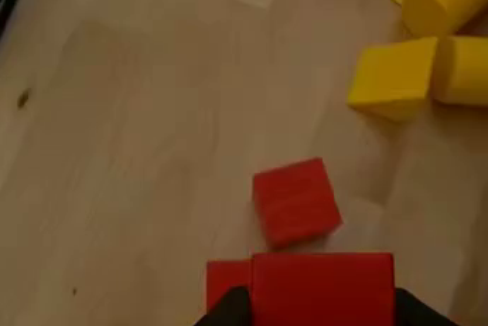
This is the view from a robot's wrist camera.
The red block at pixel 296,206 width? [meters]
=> 0.032
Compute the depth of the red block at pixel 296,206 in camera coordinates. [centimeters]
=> 19.2
